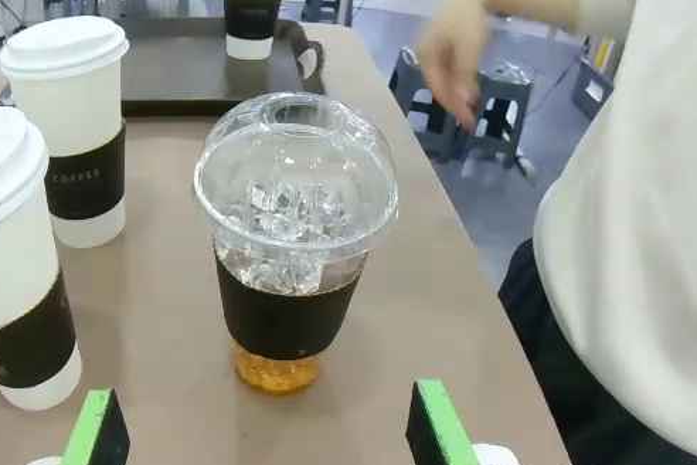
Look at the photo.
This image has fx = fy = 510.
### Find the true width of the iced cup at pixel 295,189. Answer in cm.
8.4 centimeters

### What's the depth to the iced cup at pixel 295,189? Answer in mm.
202 millimeters

